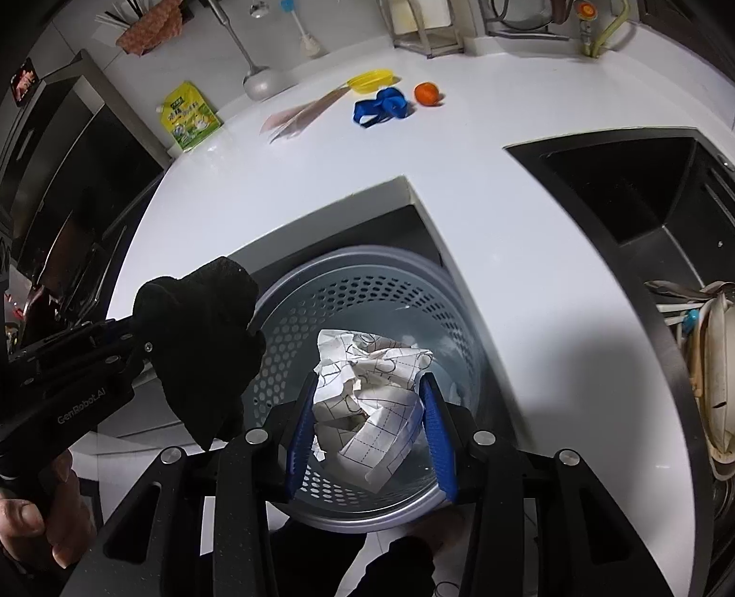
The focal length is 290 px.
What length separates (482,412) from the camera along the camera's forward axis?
0.613 feet

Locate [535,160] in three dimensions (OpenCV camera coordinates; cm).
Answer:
(14.3, -12.1, 19.9)

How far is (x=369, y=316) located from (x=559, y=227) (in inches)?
10.60

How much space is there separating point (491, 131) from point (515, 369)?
0.757 feet

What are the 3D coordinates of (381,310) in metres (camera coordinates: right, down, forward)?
(0.018, 0.015, 0.372)

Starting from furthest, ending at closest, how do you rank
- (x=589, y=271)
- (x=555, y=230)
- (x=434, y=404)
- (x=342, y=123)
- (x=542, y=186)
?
(x=342, y=123)
(x=542, y=186)
(x=555, y=230)
(x=589, y=271)
(x=434, y=404)

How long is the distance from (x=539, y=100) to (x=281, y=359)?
45.8 centimetres

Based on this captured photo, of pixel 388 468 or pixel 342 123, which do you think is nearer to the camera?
pixel 388 468

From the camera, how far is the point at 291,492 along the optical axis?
0.199 feet

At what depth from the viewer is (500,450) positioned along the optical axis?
66 mm

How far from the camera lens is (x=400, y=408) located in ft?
0.319

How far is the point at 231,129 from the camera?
1.709ft

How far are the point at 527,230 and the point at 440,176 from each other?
0.087 metres

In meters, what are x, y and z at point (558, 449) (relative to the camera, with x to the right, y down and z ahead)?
(0.094, 0.072, 0.106)

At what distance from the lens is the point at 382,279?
0.312 metres

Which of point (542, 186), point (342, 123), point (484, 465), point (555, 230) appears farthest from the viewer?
point (342, 123)

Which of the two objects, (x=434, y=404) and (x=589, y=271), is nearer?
(x=434, y=404)

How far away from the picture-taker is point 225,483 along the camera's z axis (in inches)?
2.08

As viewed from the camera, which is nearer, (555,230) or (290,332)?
(555,230)

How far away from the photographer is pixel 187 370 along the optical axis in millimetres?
145

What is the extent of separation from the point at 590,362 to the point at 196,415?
228 millimetres

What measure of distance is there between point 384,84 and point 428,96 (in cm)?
13.1

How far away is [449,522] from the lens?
62.5cm
